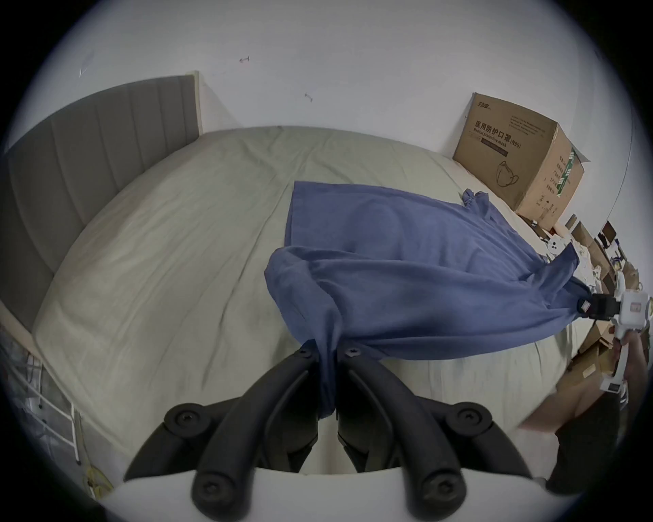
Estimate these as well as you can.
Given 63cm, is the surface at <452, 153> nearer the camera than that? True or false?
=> false
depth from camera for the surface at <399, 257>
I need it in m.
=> About 0.234m.
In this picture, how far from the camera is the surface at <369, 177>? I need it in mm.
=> It's roughly 429mm from the lens.
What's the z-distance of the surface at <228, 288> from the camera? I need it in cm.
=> The camera is 19.3cm from the surface at <228, 288>.
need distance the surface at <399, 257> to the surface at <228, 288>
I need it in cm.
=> Roughly 20.6cm.
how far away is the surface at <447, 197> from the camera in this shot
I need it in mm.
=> It's 440mm away.
